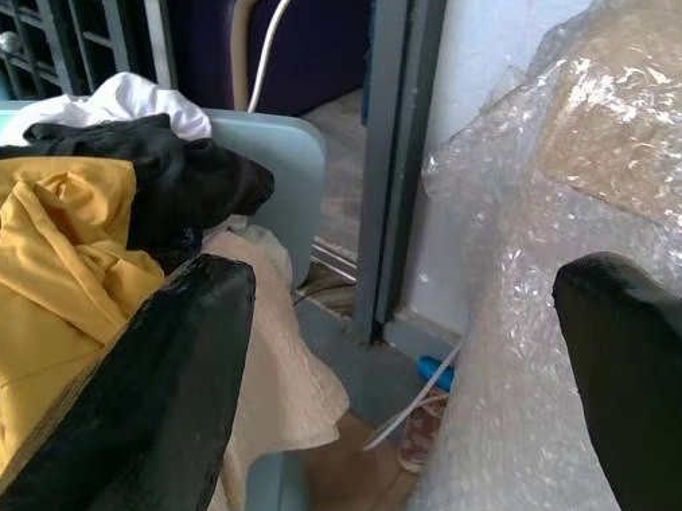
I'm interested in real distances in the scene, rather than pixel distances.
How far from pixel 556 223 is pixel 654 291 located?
0.119 meters

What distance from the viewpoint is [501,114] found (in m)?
0.210

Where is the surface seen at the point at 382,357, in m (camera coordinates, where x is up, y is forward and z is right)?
(-0.199, 1.088, 0.082)

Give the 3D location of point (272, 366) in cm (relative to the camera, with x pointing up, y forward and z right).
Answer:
(-7.8, 39.6, -4.9)

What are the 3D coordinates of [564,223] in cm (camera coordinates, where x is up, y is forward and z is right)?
(1.1, 19.2, 7.9)

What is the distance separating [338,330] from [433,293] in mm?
223

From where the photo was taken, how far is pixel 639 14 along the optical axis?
164mm

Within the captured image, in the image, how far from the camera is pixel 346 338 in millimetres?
1121

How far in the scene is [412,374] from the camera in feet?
3.477

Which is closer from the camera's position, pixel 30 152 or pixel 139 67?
pixel 30 152

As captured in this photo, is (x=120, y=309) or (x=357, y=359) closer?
(x=120, y=309)

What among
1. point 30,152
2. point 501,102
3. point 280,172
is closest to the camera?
point 501,102

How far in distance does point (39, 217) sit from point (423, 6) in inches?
24.30

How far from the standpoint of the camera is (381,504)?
0.894 metres

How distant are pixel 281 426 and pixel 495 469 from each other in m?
0.208

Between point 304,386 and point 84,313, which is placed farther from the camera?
point 304,386

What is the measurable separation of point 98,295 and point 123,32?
1.069 m

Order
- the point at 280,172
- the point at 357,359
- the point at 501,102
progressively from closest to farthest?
the point at 501,102
the point at 280,172
the point at 357,359

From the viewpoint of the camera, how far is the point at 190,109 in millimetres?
491

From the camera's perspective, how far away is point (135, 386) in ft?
0.208

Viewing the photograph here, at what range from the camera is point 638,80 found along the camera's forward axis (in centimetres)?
16.2

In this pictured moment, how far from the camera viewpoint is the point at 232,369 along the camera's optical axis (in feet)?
0.310

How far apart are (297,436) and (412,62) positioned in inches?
22.52
